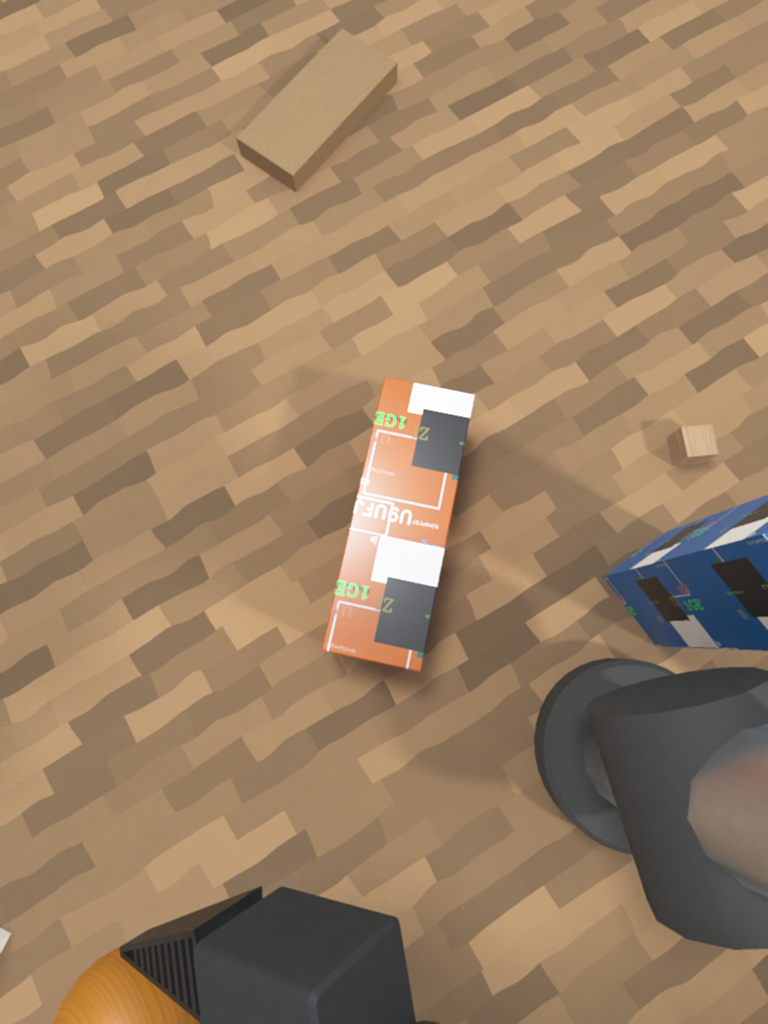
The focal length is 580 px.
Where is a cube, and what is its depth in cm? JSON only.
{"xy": [692, 445], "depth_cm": 48.1}
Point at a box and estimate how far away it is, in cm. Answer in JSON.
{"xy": [399, 525], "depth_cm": 41.3}
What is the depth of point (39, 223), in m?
0.556
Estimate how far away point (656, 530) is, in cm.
49.3
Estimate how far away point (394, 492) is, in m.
0.419
